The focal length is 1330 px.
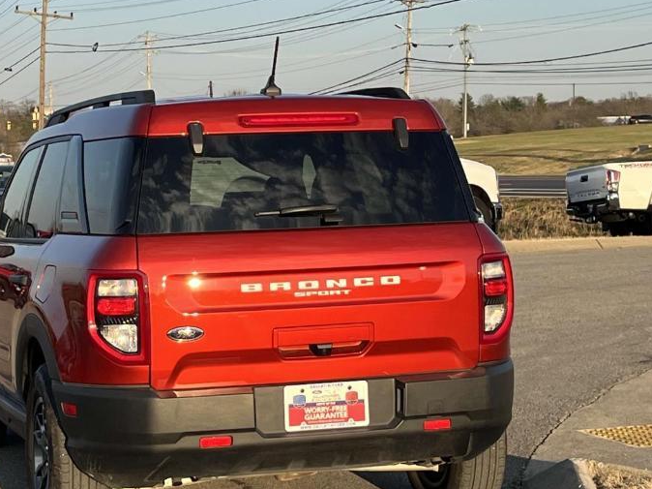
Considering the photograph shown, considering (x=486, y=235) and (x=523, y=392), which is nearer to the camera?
(x=486, y=235)

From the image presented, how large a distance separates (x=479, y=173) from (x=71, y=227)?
56.8 ft

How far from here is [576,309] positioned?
1422cm

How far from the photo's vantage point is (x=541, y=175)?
218ft

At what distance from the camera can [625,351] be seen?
1144cm

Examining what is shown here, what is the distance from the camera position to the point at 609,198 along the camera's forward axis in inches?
933

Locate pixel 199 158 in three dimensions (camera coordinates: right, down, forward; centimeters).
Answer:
(-53, -36, 561)

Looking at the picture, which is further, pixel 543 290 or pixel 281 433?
pixel 543 290

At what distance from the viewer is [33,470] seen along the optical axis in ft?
20.3

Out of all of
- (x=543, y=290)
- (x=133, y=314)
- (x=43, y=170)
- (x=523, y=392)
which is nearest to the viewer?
(x=133, y=314)

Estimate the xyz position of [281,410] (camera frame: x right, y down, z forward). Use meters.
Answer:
(-0.18, 0.67, 5.40)

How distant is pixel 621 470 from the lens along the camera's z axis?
21.5ft

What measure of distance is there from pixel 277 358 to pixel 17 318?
165cm

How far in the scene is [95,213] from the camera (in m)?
5.74

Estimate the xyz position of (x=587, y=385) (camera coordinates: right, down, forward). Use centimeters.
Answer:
(196, 106, 989)

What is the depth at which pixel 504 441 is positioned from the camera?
627 cm

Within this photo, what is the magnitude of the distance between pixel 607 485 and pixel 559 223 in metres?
27.1

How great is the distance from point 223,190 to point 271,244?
34 centimetres

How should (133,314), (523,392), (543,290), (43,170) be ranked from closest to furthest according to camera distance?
(133,314) < (43,170) < (523,392) < (543,290)

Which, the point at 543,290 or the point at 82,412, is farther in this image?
the point at 543,290

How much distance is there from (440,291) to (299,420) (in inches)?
31.7

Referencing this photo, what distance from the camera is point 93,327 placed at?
534cm

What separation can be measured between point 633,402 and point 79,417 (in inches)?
187
